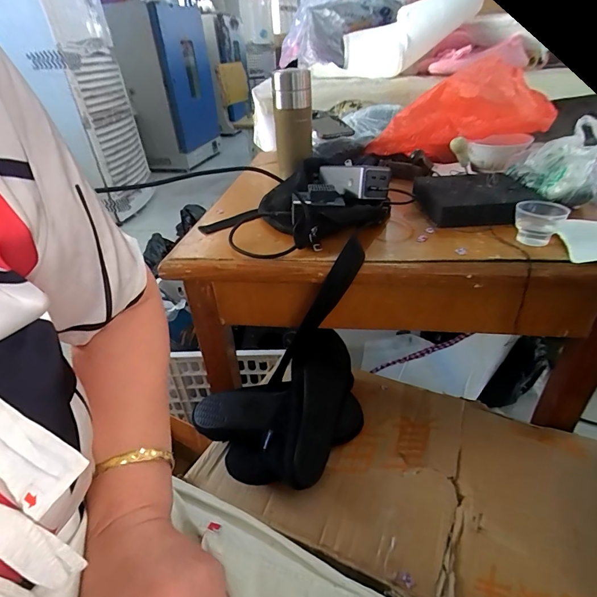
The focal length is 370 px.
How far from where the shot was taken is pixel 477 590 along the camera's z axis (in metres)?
0.416

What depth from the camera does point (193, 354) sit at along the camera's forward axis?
31.55 inches

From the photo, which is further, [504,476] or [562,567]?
[504,476]

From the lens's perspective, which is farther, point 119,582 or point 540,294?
point 540,294

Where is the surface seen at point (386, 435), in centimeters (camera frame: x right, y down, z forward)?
(13.5, 20.9, 56.4)

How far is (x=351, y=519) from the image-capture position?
0.486 metres

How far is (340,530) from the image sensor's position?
48.1cm

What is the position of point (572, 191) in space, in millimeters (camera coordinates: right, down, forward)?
(393, -153, 531)

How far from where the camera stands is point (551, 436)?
565 mm

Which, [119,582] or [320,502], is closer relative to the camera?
[119,582]

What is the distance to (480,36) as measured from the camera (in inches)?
37.19

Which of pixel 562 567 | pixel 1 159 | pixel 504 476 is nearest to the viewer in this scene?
pixel 1 159

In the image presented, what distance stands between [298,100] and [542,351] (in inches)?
31.20

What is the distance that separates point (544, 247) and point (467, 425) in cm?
28.8

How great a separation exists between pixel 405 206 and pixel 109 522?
1.710 ft

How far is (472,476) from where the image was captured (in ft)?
1.639

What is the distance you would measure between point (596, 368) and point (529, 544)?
0.260 metres

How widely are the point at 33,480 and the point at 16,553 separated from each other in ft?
0.092

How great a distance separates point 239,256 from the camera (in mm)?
490

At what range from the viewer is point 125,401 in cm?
28.8

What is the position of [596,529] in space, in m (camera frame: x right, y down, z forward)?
(0.366, 0.283, 0.455)

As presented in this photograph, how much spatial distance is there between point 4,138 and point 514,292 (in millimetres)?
492

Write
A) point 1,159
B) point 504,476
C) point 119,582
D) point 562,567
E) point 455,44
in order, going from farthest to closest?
point 455,44 > point 504,476 > point 562,567 > point 119,582 > point 1,159
